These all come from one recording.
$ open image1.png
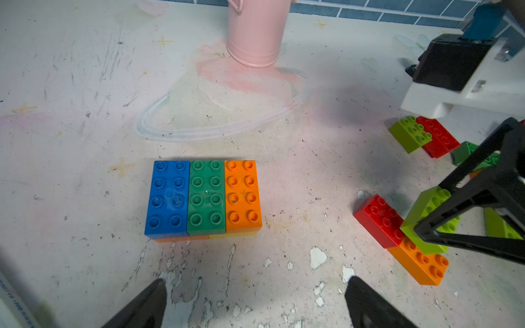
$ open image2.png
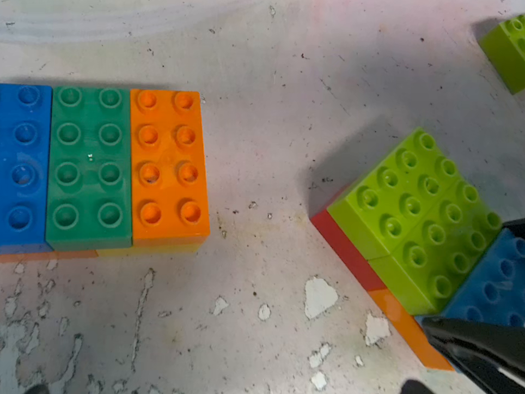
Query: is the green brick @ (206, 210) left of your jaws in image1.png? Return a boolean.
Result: true
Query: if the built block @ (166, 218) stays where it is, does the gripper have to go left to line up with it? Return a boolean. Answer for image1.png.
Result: true
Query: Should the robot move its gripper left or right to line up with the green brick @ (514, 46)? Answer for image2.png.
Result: right
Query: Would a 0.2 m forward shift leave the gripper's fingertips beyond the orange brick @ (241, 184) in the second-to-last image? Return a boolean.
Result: true
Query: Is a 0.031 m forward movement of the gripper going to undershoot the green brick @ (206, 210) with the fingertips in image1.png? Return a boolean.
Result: true
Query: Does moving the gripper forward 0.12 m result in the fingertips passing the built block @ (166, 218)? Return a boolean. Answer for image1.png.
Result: true
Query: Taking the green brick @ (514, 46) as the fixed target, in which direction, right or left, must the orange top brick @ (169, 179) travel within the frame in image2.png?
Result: right
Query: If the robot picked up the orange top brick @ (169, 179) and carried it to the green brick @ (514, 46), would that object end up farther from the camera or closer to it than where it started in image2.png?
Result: farther
